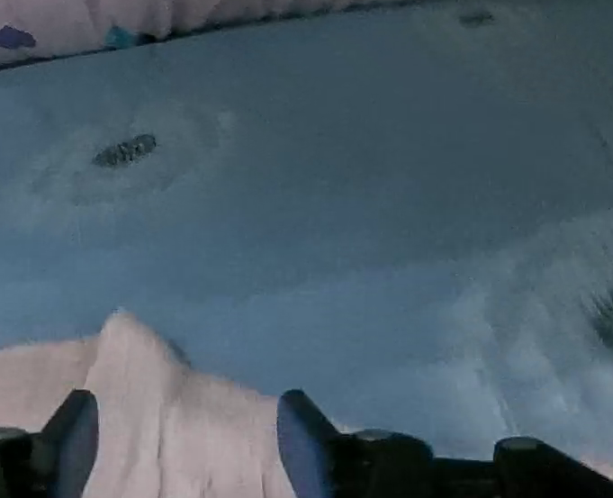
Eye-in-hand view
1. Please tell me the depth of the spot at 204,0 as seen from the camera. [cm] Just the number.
62.0
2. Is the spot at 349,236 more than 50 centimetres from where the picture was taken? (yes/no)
no
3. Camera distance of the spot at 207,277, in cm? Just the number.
34.1
